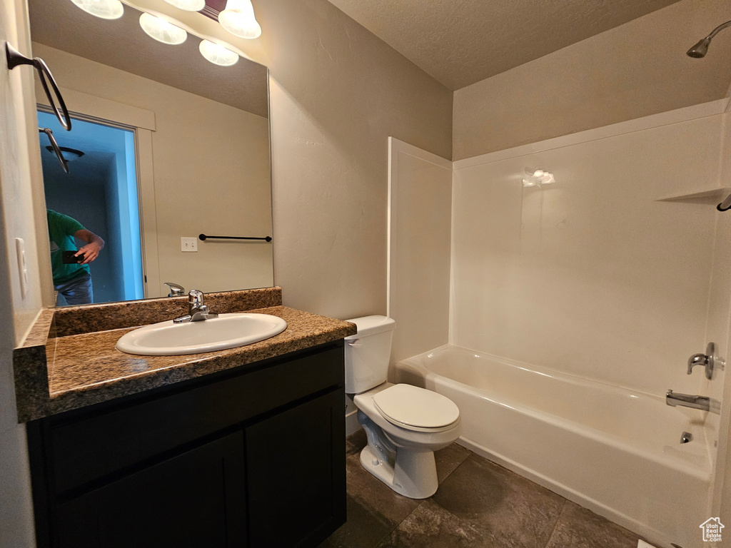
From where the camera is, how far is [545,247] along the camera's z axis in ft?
6.79

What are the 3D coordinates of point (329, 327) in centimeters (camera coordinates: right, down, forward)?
(-13, 19, 108)

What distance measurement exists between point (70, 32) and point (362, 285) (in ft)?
5.26

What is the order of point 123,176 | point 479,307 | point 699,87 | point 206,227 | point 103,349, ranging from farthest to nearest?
point 479,307 → point 699,87 → point 206,227 → point 123,176 → point 103,349

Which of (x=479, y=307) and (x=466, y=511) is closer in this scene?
(x=466, y=511)

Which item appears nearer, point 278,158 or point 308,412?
point 308,412

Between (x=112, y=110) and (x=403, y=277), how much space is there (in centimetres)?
172

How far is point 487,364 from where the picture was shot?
230 cm

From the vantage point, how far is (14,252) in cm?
56

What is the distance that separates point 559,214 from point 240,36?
81.5 inches

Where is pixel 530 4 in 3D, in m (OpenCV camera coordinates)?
(0.90, -1.47, 1.63)

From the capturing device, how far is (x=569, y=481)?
1.45m

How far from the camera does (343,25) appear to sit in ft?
5.63

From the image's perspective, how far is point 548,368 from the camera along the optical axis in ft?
6.80

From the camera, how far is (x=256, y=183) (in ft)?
4.72

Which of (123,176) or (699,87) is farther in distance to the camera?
(699,87)

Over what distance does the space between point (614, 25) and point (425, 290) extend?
197 cm

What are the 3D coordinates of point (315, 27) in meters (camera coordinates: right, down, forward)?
(-0.27, -1.31, 1.59)

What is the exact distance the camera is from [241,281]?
1.39 metres

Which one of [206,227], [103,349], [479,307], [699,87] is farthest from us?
[479,307]

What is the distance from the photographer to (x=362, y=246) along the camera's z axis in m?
1.90

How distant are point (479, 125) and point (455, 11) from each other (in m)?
0.86

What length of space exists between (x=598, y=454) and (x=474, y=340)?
1136 mm
